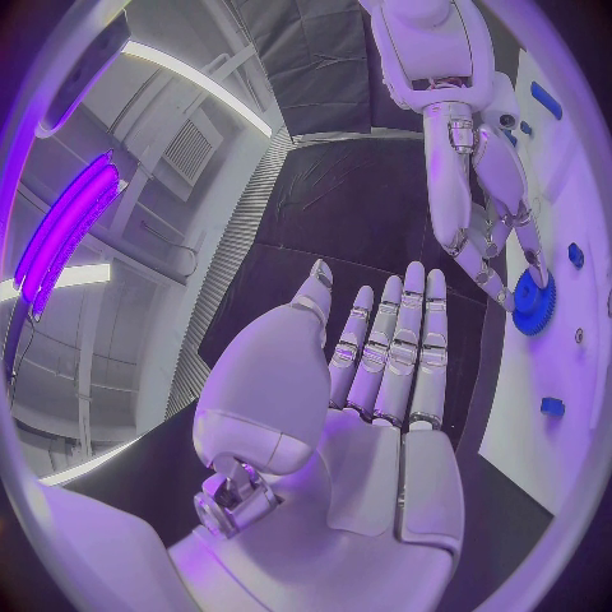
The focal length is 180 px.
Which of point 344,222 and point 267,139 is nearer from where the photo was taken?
point 344,222

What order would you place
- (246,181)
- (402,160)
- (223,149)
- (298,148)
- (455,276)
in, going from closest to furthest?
(455,276)
(402,160)
(298,148)
(246,181)
(223,149)

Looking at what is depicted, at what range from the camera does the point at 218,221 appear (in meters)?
1.42

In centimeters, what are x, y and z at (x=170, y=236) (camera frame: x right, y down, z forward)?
(-157.9, -66.4, 154.9)

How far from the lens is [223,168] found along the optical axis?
160.0 centimetres

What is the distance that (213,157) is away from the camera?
5.537ft

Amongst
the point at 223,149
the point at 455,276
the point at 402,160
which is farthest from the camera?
the point at 223,149

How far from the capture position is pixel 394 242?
0.67 metres

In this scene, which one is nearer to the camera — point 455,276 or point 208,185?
point 455,276

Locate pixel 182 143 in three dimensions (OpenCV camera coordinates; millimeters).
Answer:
(-1362, -1444, 1260)

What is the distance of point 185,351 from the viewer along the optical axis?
1199 millimetres

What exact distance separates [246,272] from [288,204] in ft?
1.43

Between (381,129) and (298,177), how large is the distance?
654mm

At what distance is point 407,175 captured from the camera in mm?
723

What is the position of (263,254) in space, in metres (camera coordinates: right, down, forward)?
(-0.271, -0.265, 1.009)

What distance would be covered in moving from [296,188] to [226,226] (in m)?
0.70

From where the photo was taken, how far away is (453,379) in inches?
17.93

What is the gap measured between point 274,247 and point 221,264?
530 millimetres

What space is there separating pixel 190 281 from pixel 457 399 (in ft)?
6.38

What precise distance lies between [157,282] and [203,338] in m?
1.11

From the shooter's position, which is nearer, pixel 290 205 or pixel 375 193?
pixel 375 193

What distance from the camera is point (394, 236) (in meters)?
0.68

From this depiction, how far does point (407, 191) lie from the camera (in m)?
0.70
